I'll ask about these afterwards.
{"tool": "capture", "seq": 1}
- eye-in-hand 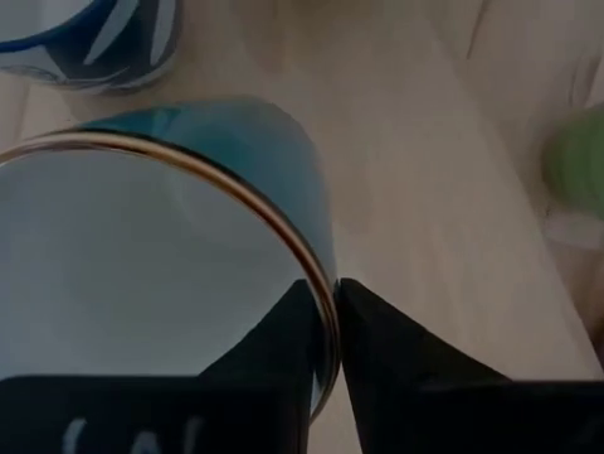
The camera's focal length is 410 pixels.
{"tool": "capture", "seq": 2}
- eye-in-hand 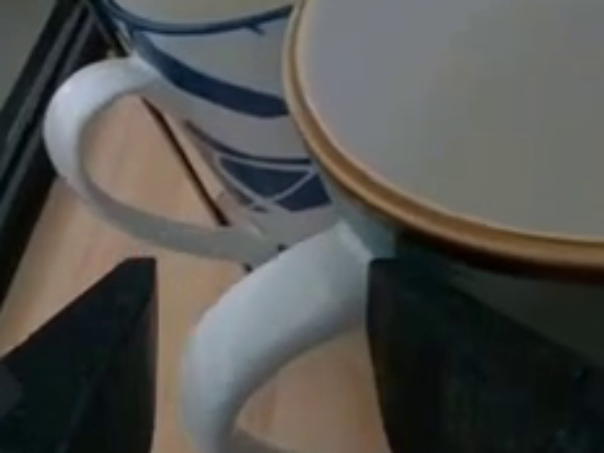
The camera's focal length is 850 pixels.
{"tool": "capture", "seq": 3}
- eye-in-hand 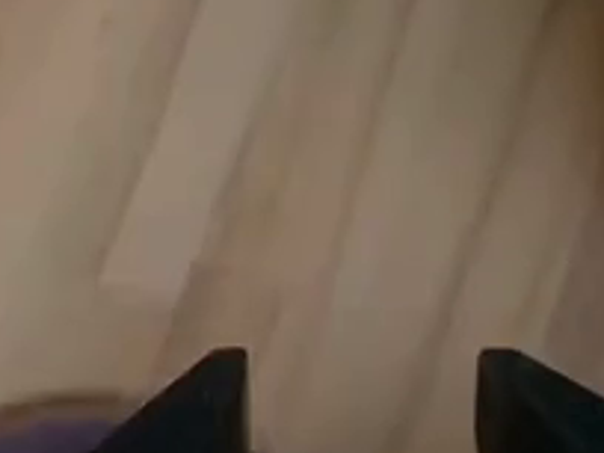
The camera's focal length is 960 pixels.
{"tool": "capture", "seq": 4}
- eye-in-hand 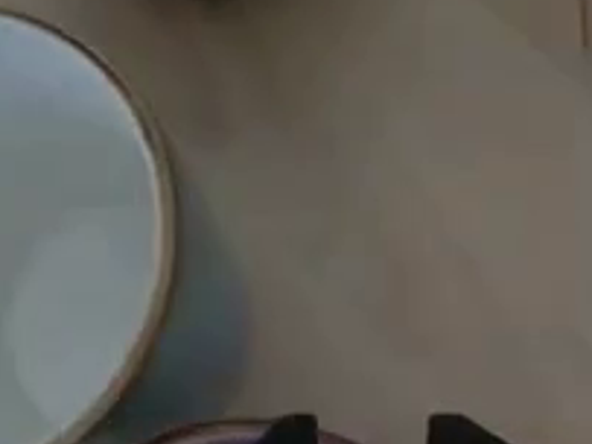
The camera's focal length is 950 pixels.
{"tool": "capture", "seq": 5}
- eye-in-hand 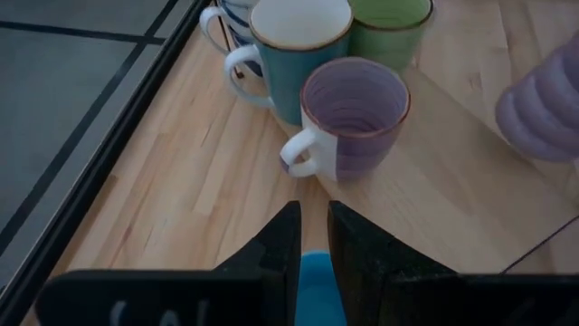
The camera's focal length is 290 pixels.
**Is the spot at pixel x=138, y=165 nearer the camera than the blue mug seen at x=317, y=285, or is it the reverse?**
The blue mug seen at x=317, y=285

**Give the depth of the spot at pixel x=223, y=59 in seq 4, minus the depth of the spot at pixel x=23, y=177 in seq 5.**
-117.6 centimeters

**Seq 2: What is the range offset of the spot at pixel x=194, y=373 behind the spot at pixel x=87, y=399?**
~6.3 centimeters

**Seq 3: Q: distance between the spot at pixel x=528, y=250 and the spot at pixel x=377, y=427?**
~5.8 centimeters

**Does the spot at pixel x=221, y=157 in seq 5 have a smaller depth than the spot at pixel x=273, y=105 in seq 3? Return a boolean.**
False

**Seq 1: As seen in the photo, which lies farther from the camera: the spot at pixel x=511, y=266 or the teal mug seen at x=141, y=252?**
The spot at pixel x=511, y=266

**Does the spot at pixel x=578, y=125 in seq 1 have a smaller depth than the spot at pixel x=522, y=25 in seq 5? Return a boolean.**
True

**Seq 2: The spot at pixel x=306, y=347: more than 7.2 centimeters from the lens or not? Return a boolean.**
True

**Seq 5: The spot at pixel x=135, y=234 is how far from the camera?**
~33.7 centimeters

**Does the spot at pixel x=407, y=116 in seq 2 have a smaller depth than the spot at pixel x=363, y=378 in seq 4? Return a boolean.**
True

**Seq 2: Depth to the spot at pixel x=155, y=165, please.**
~37.7 centimeters

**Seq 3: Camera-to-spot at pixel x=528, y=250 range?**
~24.2 centimeters

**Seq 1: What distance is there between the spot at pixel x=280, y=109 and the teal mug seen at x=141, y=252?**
~10.7 centimeters

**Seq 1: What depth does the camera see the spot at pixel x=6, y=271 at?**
~11.3 centimeters

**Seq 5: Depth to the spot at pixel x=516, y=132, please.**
~25.5 centimeters

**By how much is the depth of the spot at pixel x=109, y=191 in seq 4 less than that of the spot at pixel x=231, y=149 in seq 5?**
22.0 centimeters

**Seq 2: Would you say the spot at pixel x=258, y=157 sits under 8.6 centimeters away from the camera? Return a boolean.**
False

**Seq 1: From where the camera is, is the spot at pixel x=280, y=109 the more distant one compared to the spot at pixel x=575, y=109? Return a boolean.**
False

